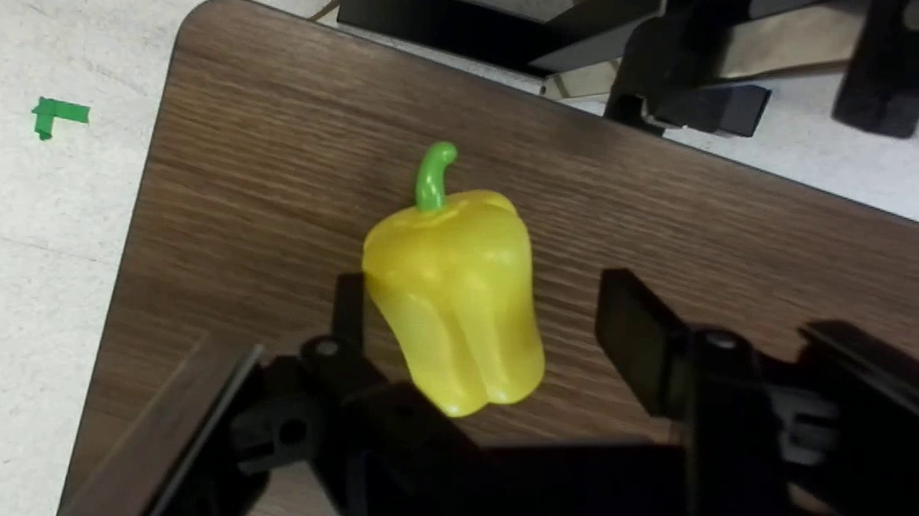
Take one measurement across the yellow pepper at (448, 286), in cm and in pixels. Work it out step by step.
Physical size: about 4.2 cm
Edge pixels: (385, 318), (530, 245)
Apparent size = sqrt((530 - 385)^2 + (318 - 245)^2) = 162 px
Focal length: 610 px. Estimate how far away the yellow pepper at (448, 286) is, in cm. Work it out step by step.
Depth = focal length * physical size / apparent size = 610 * 4.2 / 162 = 15.8 cm
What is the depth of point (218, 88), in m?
0.182
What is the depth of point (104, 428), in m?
0.203
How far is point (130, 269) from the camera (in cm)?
19.0
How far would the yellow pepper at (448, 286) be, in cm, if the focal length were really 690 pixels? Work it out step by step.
Depth = focal length * physical size / apparent size = 690 * 4.2 / 162 = 17.9 cm
